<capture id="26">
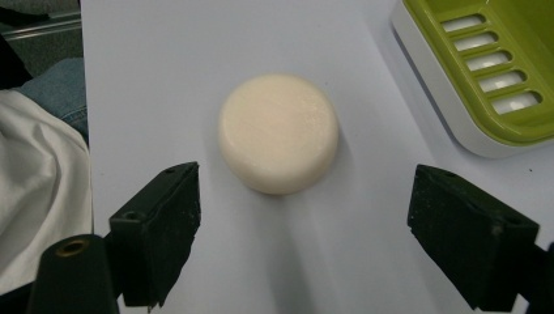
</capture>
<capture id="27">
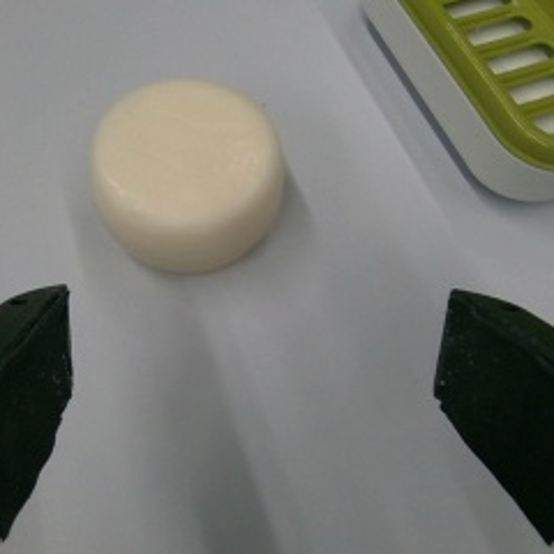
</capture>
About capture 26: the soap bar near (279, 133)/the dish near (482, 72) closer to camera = The soap bar.
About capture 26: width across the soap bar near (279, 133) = 62 millimetres.
